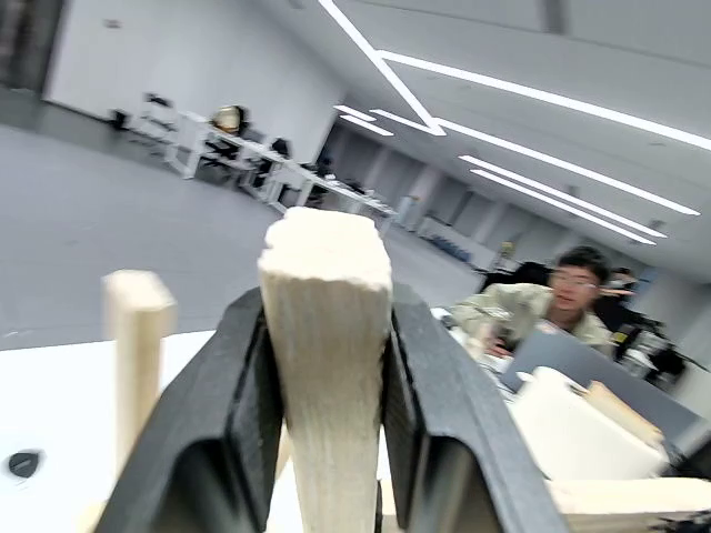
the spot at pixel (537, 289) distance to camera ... 1230 millimetres
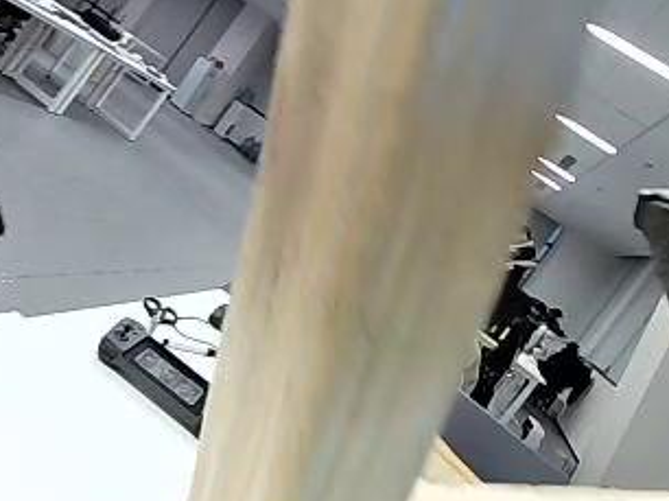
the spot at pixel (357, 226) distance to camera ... 82 millimetres
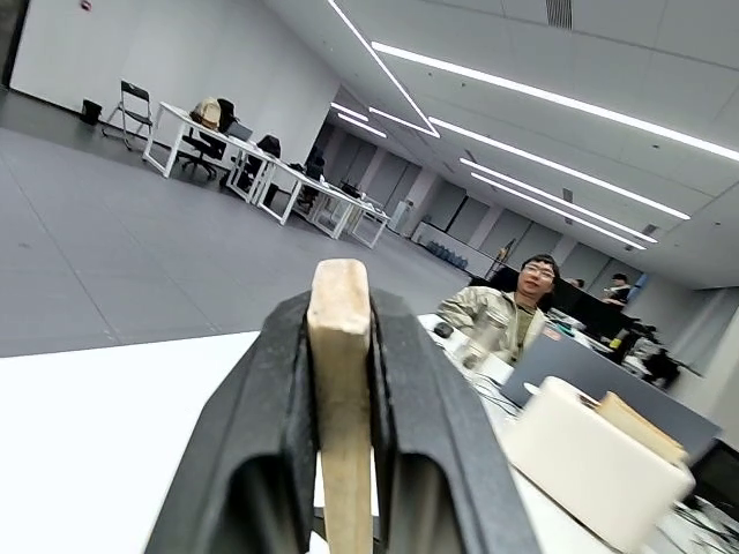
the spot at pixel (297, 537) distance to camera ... 63 millimetres
